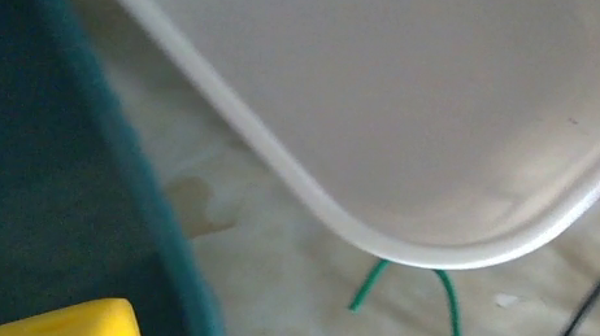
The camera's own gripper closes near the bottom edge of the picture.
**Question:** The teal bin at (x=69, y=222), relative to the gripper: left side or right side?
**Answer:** left

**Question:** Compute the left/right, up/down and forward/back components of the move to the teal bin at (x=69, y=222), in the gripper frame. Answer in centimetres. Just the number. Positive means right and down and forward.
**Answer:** [-11.0, 3.4, 8.2]

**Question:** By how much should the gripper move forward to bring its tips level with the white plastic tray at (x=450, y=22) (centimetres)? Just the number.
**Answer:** 14.7

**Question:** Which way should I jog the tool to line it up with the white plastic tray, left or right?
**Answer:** right

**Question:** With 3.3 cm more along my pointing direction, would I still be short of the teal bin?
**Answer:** Yes.

